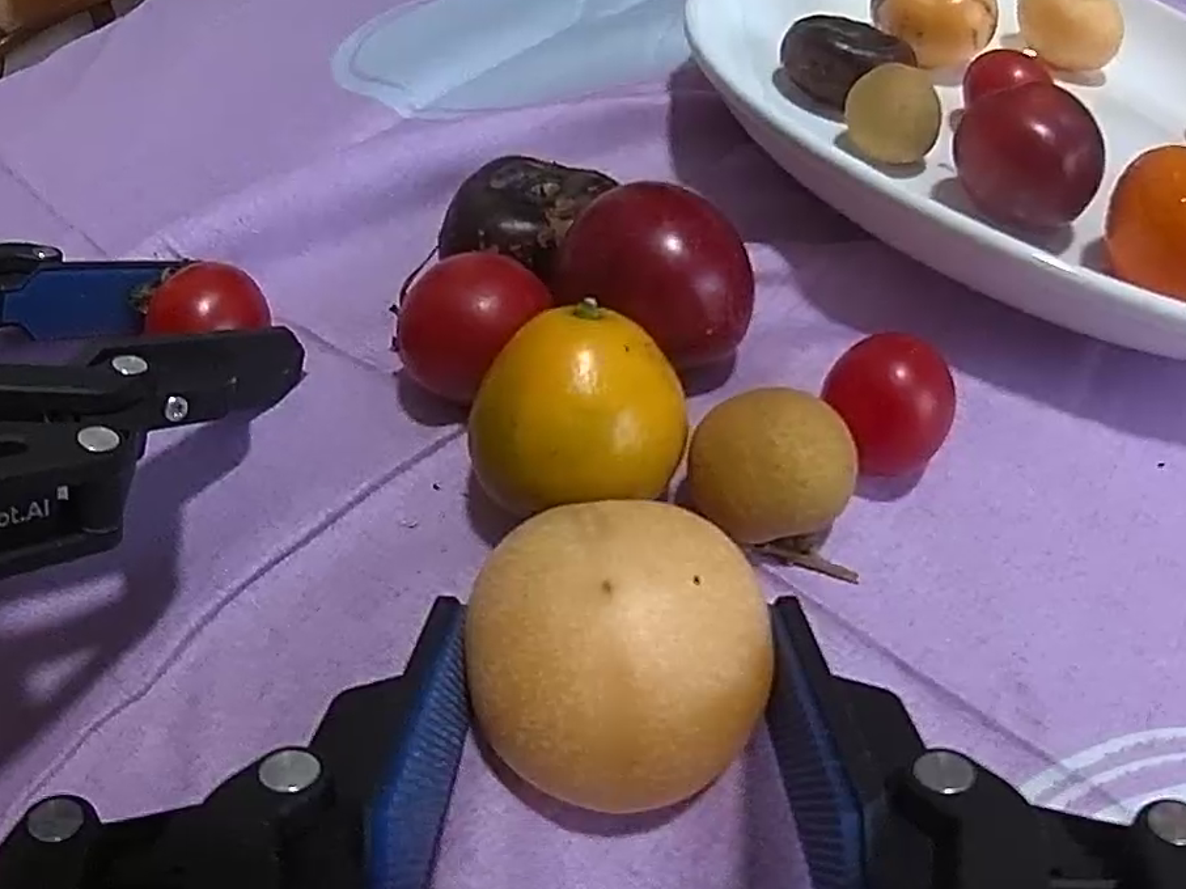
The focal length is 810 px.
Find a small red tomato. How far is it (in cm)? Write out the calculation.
Location: (890, 389)
Endpoints: (862, 339), (926, 461)
Size in the image = √((926 - 862)² + (461 - 339)²) = 138 px
Real size ≈ 2.6 cm
Distance = focal length · real size / size in the image = 810 · 2.6 / 138 = 15.3 cm
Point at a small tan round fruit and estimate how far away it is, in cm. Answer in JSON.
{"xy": [614, 625], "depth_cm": 10.1}
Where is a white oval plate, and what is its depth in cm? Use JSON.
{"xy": [738, 11], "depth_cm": 24.8}
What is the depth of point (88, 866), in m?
0.057
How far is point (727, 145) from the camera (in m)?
0.232
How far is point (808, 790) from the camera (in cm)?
8.8
